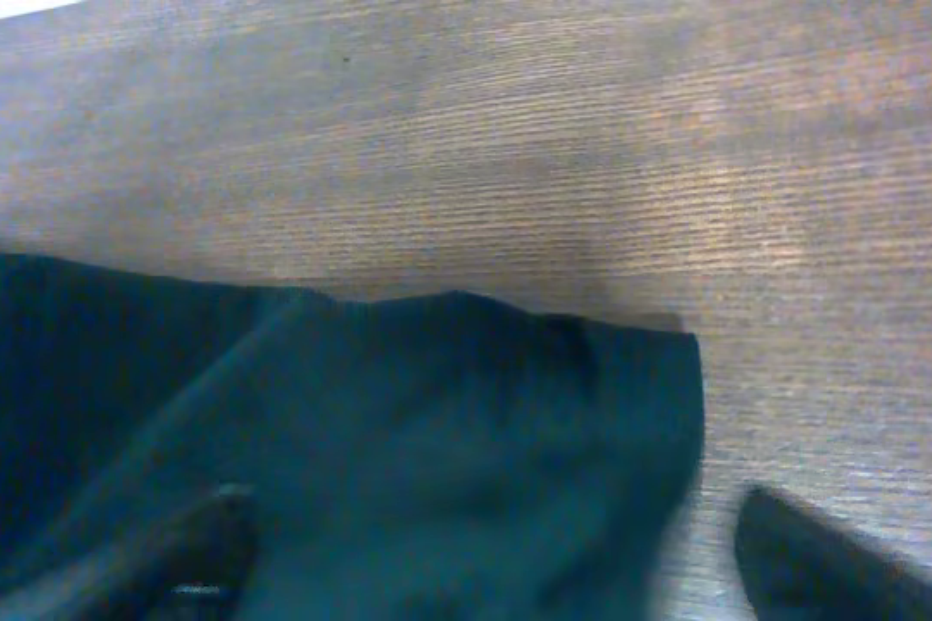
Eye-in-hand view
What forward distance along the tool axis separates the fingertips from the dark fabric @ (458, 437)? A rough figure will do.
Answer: 8 cm
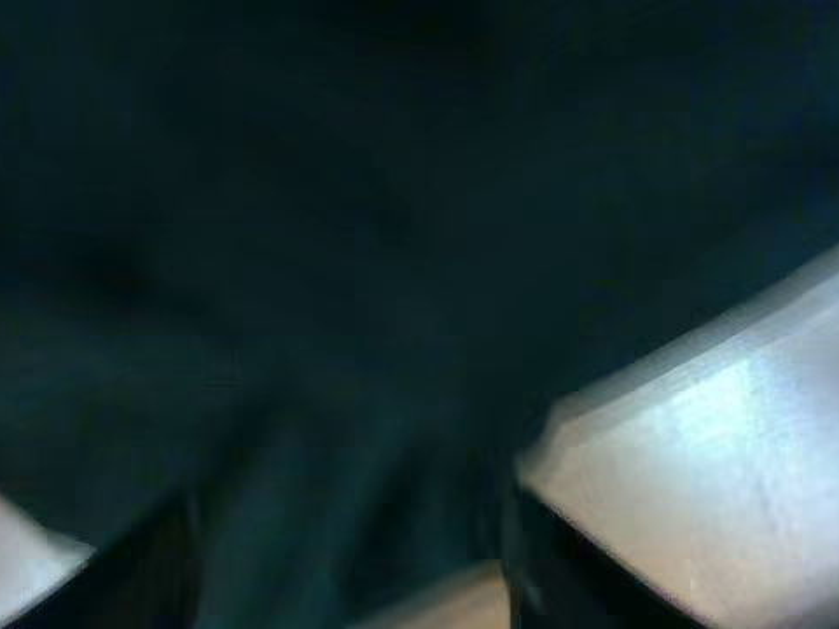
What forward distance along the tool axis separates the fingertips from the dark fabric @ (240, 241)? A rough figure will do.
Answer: 12 cm
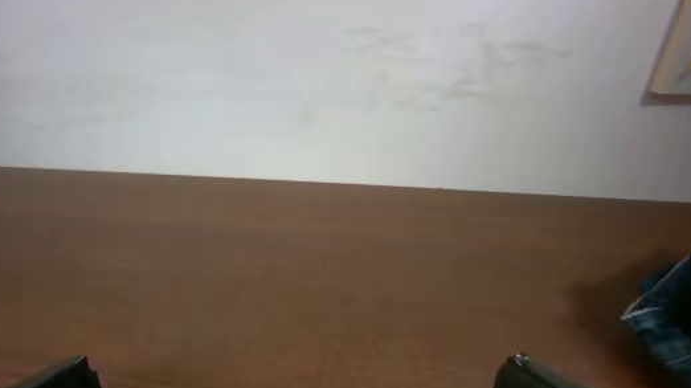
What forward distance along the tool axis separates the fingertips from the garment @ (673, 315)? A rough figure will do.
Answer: 18 cm
